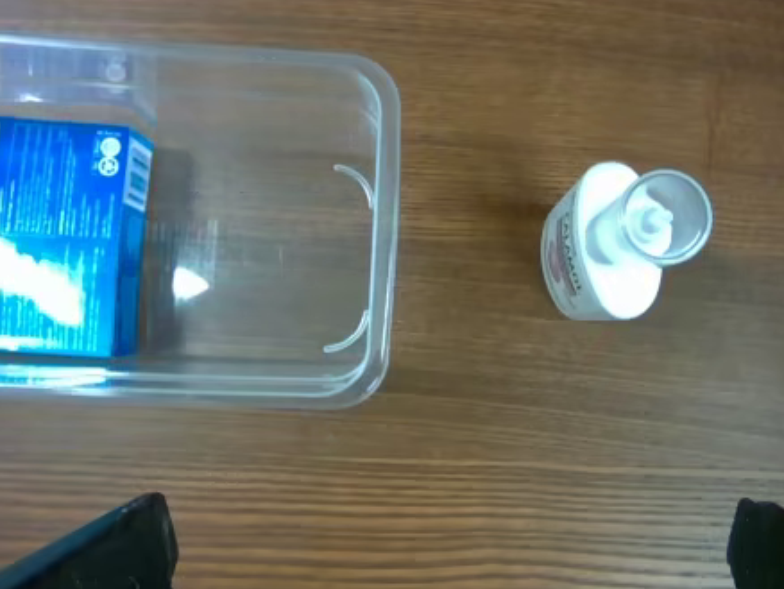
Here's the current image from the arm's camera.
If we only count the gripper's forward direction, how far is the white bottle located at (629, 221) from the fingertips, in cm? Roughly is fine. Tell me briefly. Approx. 11 cm.
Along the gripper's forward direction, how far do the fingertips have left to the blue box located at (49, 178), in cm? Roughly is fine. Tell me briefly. Roughly 20 cm.
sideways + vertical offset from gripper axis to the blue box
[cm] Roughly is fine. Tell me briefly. Approximately 20 cm to the left and 2 cm up.
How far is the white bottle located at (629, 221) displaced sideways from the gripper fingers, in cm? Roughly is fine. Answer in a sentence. It's 5 cm to the right.
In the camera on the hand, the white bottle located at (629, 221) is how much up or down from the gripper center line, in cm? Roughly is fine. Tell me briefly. 2 cm up in the tool frame.
